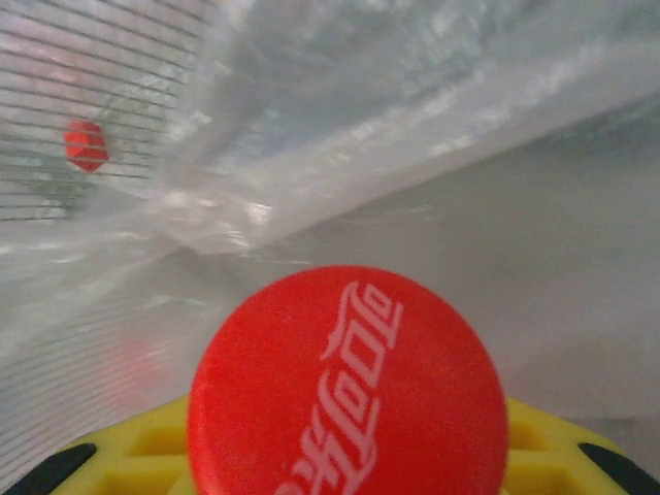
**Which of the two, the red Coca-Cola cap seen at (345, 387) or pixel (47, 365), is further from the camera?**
Pixel (47, 365).

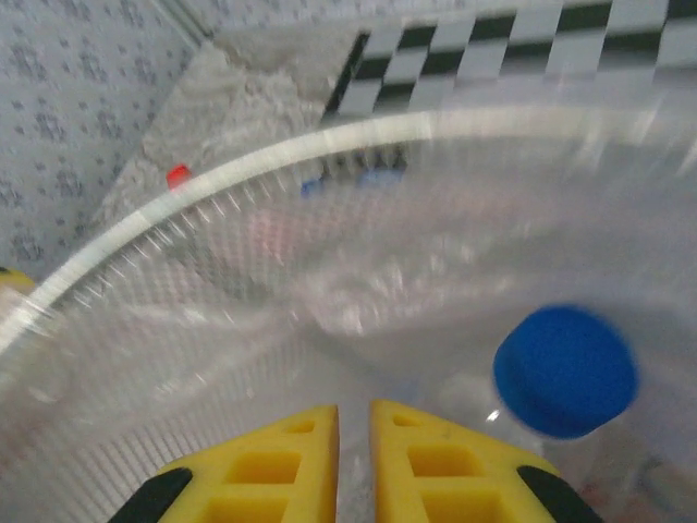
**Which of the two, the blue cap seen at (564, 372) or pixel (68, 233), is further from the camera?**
Pixel (68, 233).

